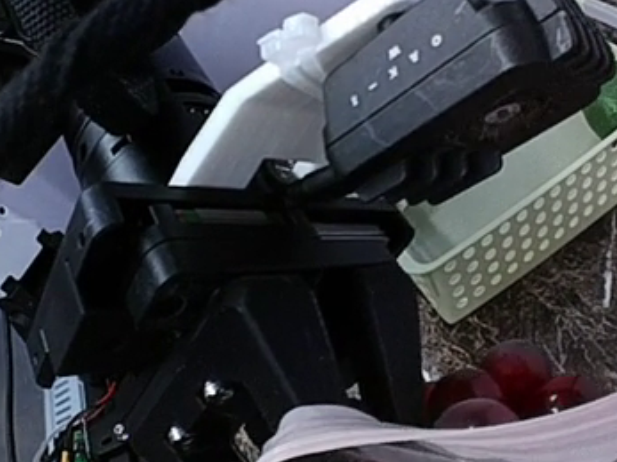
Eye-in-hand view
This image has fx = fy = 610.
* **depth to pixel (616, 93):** 0.431 metres
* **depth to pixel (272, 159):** 0.142 metres
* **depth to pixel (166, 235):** 0.119 metres
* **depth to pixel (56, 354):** 0.133 metres
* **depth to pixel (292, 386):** 0.119 metres
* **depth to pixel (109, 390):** 0.494 metres
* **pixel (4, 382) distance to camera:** 0.573 metres
